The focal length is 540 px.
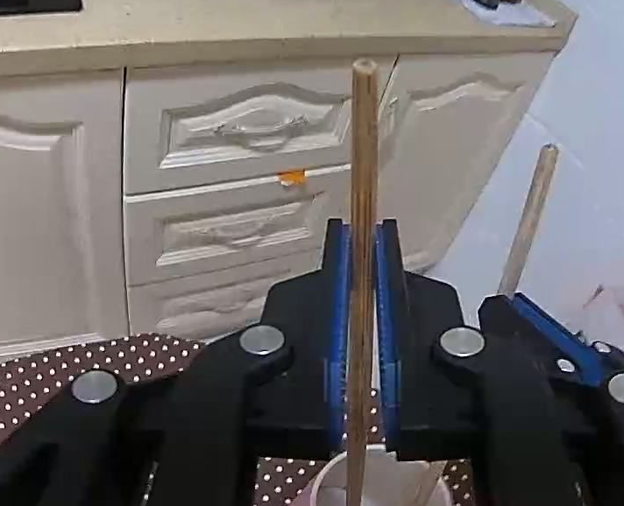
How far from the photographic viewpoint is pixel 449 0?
0.849m

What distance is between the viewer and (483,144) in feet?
3.478

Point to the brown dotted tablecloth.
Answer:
[7, 420]

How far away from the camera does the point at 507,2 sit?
35.97 inches

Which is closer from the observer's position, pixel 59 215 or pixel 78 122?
pixel 78 122

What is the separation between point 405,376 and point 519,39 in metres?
0.925

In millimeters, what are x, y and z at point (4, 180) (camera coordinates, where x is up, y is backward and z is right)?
(67, -617, -396)

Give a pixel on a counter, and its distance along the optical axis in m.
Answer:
[149, 17], 0.580 m

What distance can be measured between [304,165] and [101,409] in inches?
31.50

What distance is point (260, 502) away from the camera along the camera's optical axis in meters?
0.363

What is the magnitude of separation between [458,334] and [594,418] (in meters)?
0.025

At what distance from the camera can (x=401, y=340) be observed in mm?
83

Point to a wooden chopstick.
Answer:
(360,174)

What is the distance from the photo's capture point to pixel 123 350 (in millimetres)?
414

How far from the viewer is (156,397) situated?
0.082 metres

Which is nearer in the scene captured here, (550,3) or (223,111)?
(223,111)

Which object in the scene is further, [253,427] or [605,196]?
[605,196]

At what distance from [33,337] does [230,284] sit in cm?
39.7

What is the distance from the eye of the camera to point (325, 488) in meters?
0.286

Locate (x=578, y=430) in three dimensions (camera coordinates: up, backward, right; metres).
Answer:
(-0.027, -0.067, 0.035)
